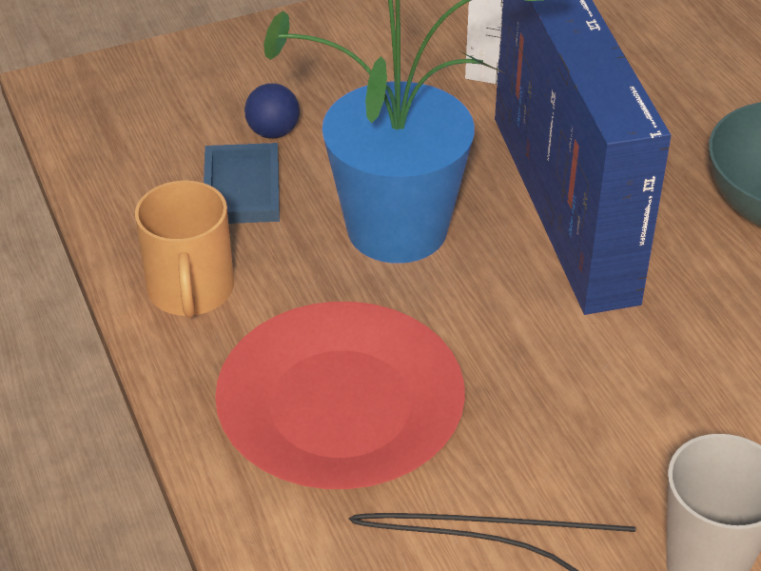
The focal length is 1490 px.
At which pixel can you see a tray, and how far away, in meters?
(245,180), 1.491 meters

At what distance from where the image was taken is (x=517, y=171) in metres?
1.505

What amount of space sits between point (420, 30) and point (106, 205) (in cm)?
43.4

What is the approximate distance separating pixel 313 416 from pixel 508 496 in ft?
0.595

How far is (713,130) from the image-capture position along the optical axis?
1445 mm

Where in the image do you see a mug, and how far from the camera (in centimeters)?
[187,262], 129.5 centimeters

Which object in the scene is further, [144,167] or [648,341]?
[144,167]

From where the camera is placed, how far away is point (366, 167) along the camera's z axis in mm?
1316

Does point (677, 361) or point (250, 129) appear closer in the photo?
point (677, 361)

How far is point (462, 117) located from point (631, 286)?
0.218m

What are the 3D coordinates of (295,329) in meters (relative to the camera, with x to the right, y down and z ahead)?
(-0.076, 0.040, 1.328)

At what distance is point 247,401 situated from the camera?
4.175 feet

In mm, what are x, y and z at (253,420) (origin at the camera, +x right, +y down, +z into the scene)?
(-108, 114, 1258)

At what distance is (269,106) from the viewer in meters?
1.502

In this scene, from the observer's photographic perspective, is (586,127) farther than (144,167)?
No

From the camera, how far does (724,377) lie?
1.306m

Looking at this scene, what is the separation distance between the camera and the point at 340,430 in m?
1.258

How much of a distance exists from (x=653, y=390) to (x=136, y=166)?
1.880 feet

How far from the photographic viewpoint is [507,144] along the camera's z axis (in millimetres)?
1529
